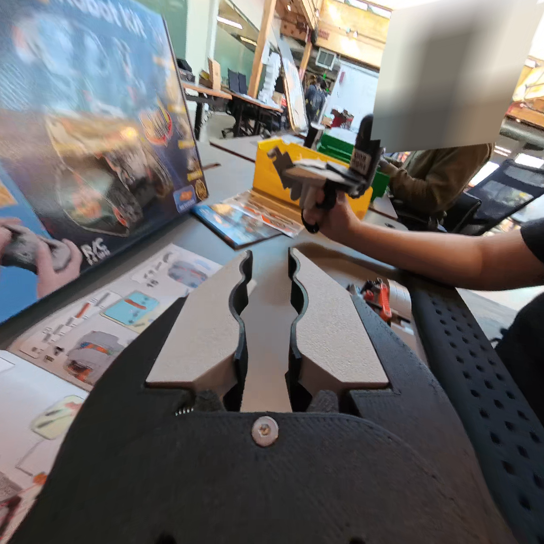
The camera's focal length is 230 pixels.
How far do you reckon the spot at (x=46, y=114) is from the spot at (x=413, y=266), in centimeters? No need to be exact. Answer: 49
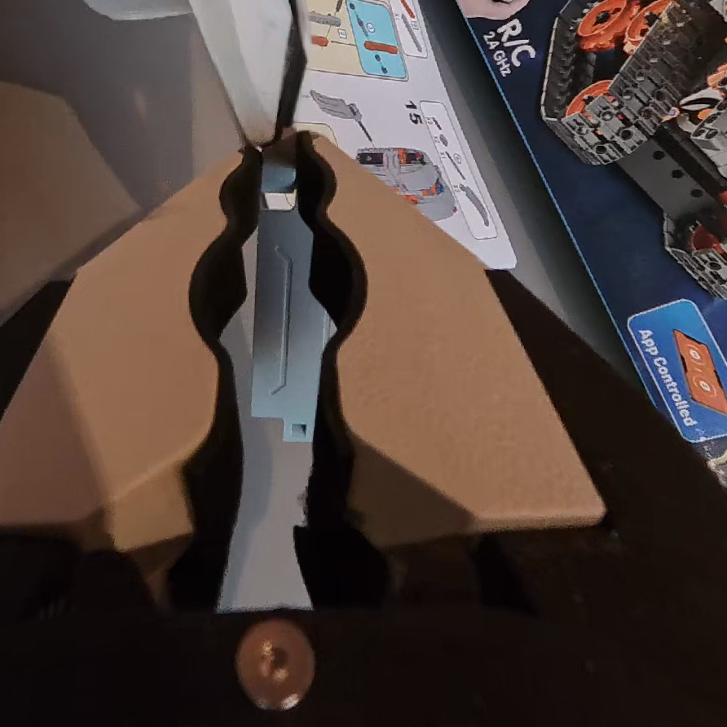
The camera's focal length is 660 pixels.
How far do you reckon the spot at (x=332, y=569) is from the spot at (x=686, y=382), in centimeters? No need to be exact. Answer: 17
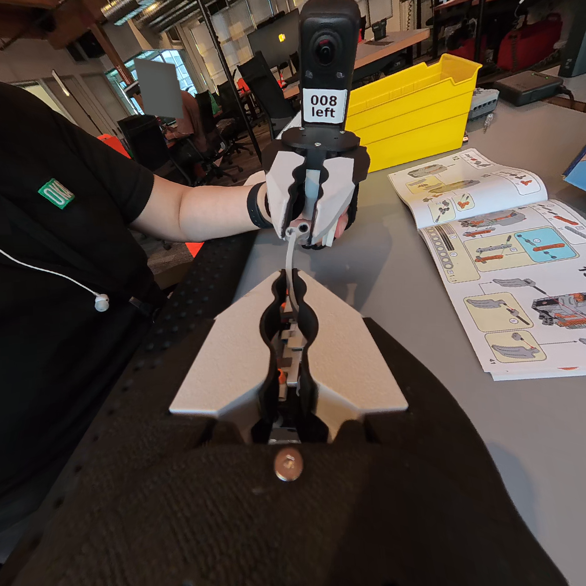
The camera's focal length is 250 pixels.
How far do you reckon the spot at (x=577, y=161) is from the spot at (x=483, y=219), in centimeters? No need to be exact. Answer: 8
